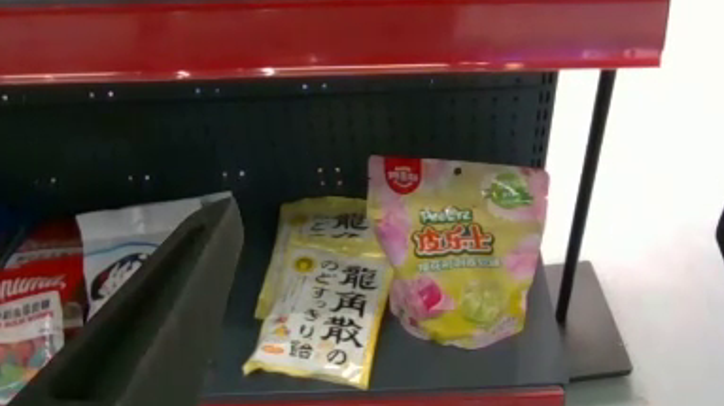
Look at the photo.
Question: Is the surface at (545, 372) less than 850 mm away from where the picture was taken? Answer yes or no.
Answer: yes

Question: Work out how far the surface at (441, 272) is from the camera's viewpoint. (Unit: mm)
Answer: It's 613 mm away.

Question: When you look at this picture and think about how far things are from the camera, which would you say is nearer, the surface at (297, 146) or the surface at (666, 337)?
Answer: The surface at (297, 146) sits closer.

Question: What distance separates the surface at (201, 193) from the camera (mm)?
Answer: It's 852 mm away.

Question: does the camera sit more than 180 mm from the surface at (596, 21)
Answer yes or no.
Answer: yes

